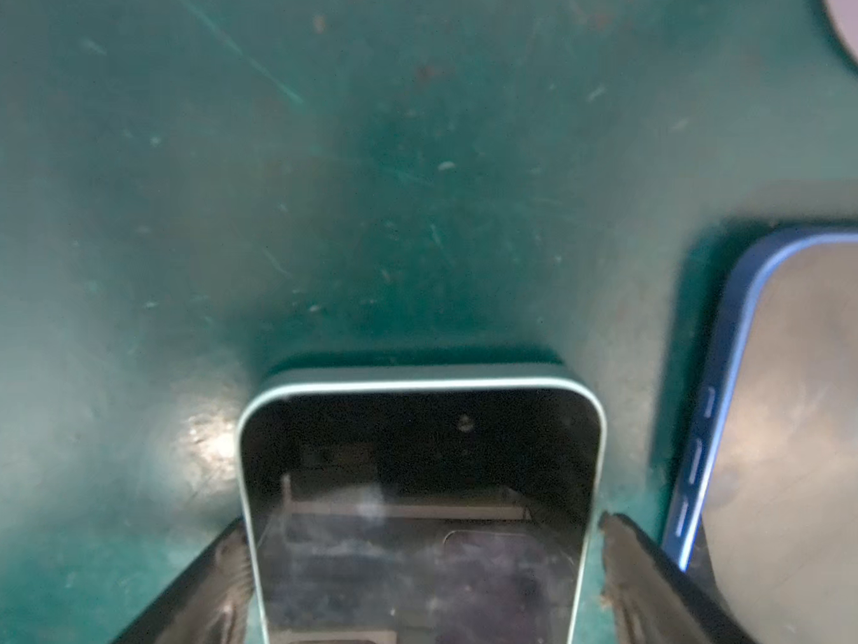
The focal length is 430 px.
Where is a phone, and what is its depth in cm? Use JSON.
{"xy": [419, 480], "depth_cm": 8.1}
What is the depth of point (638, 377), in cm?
8.8
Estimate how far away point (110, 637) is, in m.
0.096
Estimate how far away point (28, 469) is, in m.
0.081
